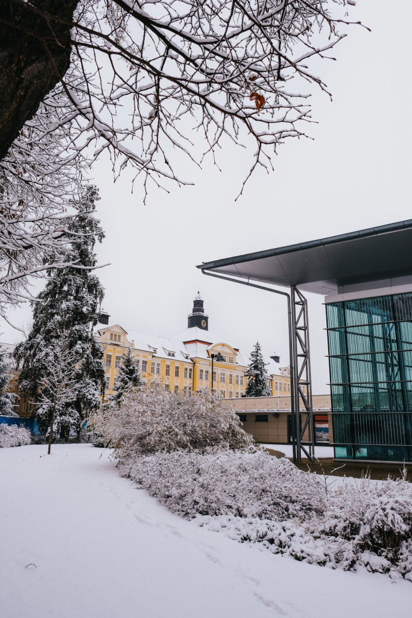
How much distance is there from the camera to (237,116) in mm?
2969

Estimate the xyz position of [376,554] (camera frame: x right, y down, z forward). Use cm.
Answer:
(213, 307, 521)

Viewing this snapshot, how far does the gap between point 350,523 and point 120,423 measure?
28.0 ft

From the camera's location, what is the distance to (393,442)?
557 inches

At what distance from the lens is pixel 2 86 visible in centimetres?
213

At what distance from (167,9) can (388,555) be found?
20.0ft

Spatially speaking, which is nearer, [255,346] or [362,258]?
[362,258]

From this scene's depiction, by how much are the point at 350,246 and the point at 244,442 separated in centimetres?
723

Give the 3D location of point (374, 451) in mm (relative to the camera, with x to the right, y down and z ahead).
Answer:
(5898, 4981, 14562)

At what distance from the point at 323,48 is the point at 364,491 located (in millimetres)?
5860

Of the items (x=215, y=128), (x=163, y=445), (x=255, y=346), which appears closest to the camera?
(x=215, y=128)

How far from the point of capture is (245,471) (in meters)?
8.34

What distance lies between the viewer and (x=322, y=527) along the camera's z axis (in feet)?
19.4

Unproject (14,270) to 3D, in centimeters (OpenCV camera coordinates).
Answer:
(-343, -70, 746)

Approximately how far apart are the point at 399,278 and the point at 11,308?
1402 cm

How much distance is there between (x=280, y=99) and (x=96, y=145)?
189 cm

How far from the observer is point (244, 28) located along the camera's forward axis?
274 centimetres

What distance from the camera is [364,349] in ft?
51.2

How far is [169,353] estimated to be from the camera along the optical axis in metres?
60.8

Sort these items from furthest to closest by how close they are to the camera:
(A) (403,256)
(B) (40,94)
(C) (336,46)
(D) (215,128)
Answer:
(A) (403,256), (D) (215,128), (C) (336,46), (B) (40,94)

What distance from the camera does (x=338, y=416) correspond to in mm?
15648

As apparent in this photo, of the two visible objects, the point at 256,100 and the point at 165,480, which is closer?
the point at 256,100
